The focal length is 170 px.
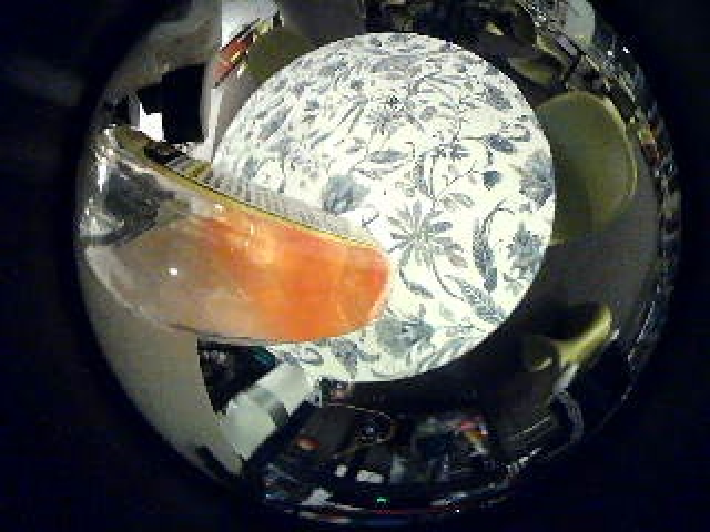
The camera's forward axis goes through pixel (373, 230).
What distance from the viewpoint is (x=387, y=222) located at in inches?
10.06

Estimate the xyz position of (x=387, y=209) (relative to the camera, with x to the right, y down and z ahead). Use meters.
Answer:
(0.015, -0.021, 0.260)

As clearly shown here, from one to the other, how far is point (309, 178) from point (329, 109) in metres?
0.172

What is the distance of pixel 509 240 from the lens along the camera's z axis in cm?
21.2

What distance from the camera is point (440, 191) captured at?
24.7cm

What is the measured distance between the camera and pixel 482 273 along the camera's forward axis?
21.5 centimetres

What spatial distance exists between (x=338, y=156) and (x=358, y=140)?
0.047 meters

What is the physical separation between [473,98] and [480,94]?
26 mm

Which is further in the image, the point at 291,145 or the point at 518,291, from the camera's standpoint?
the point at 291,145

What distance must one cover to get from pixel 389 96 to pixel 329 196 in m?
0.244

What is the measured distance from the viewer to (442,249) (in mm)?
233

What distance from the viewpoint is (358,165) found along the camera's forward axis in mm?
283

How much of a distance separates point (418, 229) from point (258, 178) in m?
0.369

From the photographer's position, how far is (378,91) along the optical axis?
305 mm

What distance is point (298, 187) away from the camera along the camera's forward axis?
11.93 inches

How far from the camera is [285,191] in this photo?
1.013 ft

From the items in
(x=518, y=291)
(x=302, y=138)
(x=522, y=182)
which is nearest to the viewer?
(x=518, y=291)

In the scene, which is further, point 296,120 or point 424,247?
point 296,120

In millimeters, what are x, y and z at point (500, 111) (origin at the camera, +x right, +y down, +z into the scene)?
(244, -220, 241)

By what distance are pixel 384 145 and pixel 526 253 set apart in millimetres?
298

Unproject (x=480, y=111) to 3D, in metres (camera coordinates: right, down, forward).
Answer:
(0.198, -0.213, 0.250)

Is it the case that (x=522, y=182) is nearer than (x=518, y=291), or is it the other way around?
(x=518, y=291)

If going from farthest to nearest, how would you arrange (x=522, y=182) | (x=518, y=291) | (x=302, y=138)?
(x=302, y=138) → (x=522, y=182) → (x=518, y=291)
